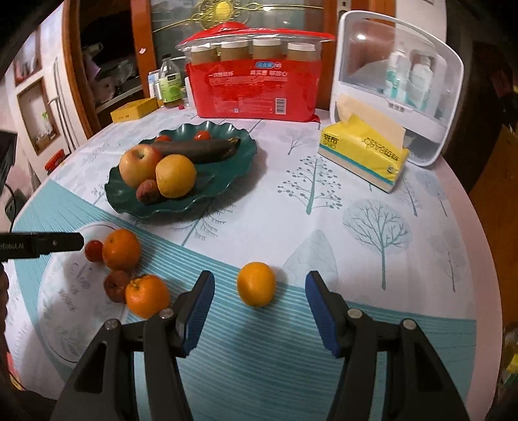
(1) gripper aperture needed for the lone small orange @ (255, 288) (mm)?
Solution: about 31 millimetres
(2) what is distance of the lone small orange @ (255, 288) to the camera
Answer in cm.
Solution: about 14.0 centimetres
